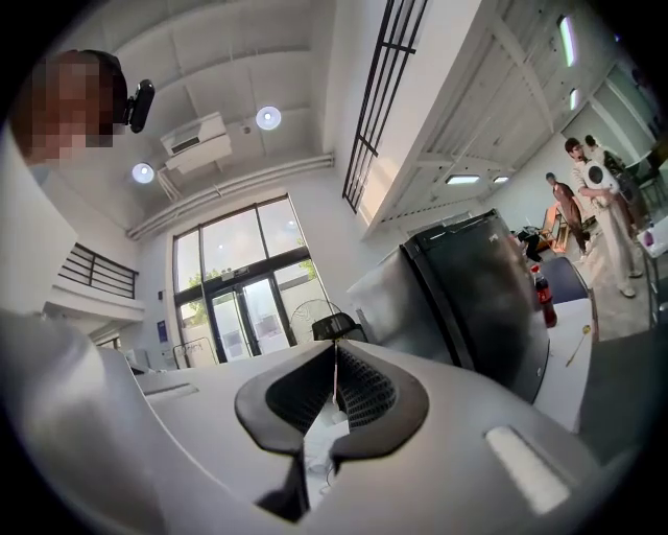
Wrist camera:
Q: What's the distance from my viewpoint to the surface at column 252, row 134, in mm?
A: 3125 millimetres from the camera.
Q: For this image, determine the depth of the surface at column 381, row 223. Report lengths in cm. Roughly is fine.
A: Around 364 centimetres.
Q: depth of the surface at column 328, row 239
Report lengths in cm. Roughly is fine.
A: I'd say 341 centimetres.
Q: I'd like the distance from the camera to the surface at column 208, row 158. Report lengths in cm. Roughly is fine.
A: Somewhere near 255 centimetres.
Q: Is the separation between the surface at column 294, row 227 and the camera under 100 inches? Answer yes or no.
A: no
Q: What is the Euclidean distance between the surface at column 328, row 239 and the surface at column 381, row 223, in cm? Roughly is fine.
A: Looks like 136 centimetres.
